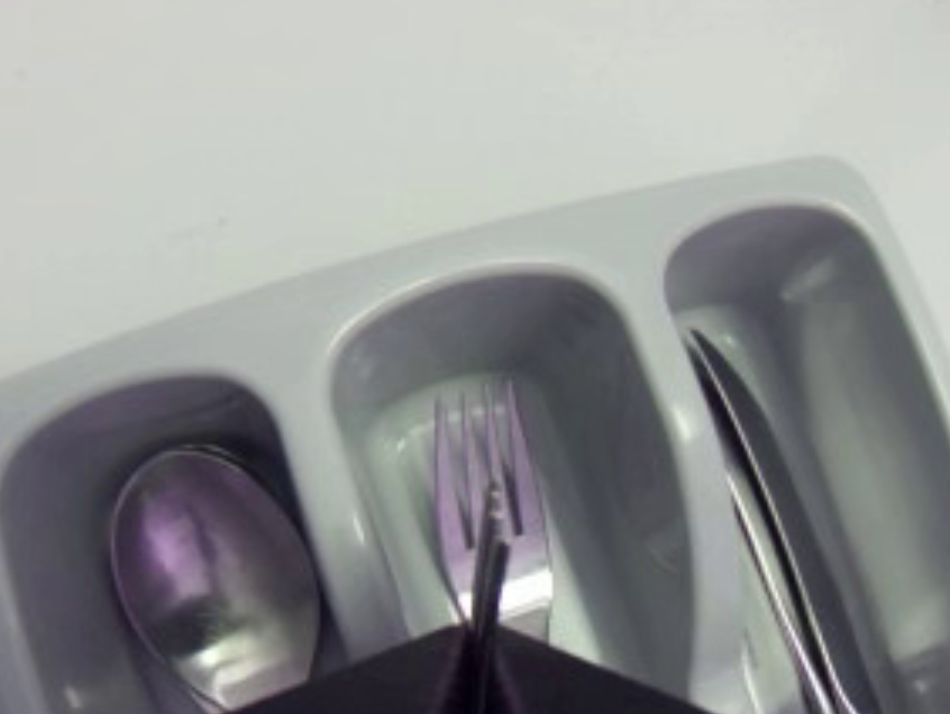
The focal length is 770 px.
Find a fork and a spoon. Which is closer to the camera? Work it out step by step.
Fork: at (483, 446), depth ≈ 17.4 cm
Spoon: at (213, 564), depth ≈ 14.7 cm
Compare the depths: 14.7 < 17.4
Closer to the camera: spoon
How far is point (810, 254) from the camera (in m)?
0.17
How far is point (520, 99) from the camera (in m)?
0.21
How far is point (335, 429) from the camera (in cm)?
12.8
